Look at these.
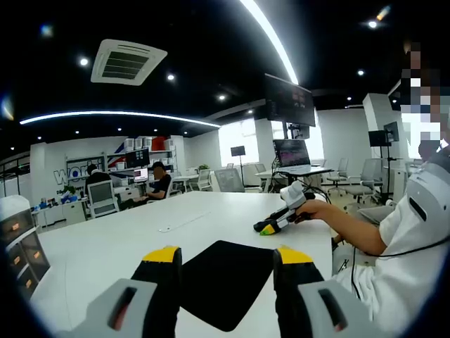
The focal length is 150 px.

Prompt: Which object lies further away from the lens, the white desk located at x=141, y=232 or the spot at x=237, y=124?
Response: the spot at x=237, y=124

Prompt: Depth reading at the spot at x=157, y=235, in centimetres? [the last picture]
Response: 50 cm

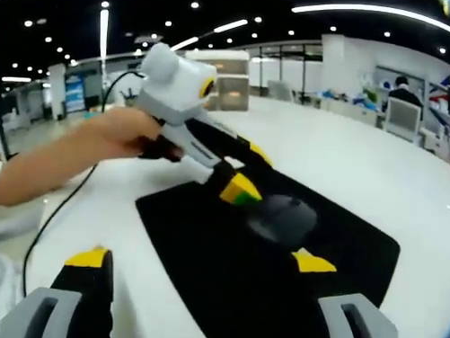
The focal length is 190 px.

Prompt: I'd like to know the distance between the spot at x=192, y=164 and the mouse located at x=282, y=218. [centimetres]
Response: 9 cm

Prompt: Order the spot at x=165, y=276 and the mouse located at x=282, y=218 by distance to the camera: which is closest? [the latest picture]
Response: the spot at x=165, y=276

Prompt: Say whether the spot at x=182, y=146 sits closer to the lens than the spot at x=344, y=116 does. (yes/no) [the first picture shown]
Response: no

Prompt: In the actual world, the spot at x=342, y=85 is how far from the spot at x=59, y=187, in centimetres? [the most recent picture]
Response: 548 cm

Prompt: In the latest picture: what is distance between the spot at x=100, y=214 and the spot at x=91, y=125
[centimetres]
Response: 11 cm

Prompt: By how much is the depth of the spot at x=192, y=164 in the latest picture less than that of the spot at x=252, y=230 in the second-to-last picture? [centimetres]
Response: 32 cm

